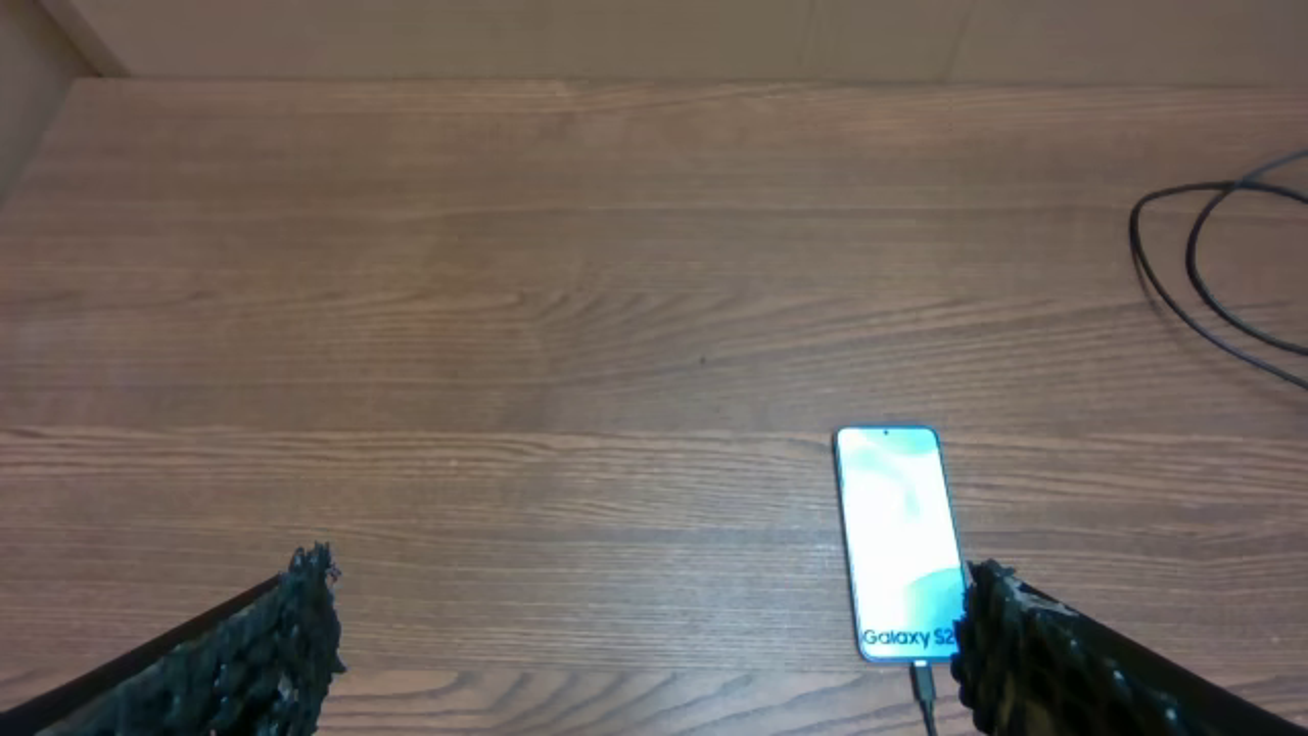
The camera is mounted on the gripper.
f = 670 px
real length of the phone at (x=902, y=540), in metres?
around 0.154 m
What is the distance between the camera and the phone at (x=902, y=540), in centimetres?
around 45.2 cm
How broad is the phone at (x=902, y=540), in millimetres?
around 77 mm
